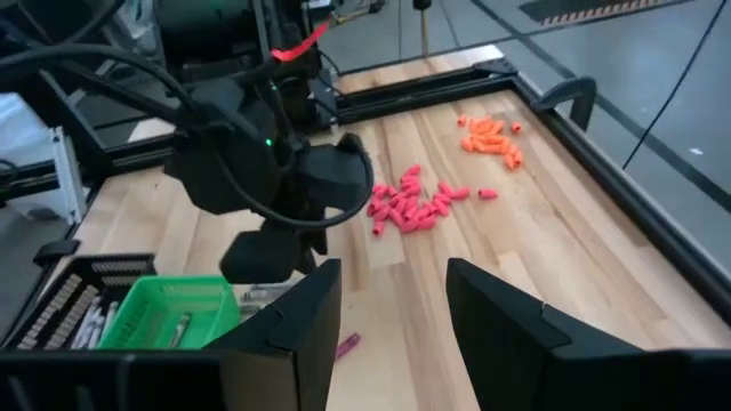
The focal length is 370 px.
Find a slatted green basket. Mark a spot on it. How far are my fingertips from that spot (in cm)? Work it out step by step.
Where the fingertips would meet: at (398, 271), depth ≈ 10.9 cm
Slatted green basket: at (163, 297), depth ≈ 40.0 cm
Ahead = object depth − fingertip depth = 40.0 − 10.9 = 29.1 cm
Right of the fingertips ≈ -22.5 cm
Down from the fingertips ≈ 7.8 cm
Straight-line distance = √(ahead² + right² + down²) = √(29.1² + (-22.5)² + 7.8²) = 37.6 cm
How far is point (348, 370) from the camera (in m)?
0.343
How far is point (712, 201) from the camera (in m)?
1.416
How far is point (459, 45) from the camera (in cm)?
268.1
